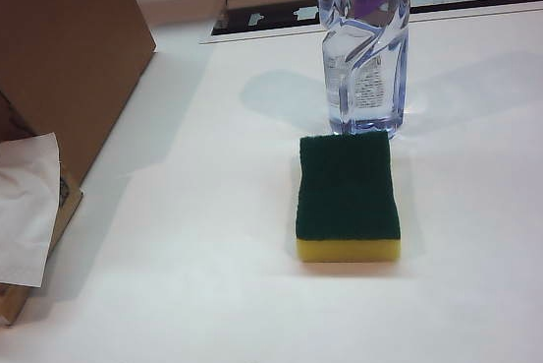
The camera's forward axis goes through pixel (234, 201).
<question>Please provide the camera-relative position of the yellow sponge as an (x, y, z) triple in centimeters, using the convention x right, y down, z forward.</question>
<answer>(8.2, -0.2, 32.2)</answer>
